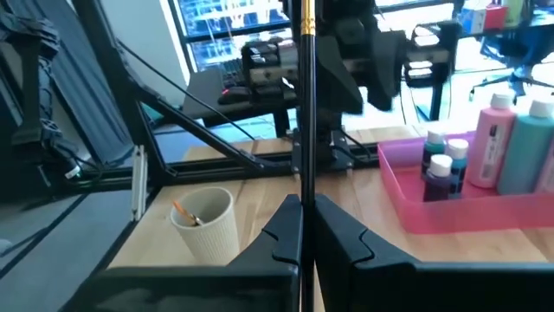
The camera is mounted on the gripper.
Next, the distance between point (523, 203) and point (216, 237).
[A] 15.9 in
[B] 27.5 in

[A]

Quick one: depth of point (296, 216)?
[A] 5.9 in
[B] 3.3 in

[B]

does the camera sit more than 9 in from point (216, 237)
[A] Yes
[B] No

[A]

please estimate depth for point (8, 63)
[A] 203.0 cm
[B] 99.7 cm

[A]

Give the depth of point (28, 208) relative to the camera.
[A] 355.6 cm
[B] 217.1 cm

[B]

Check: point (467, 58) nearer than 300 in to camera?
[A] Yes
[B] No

[A]

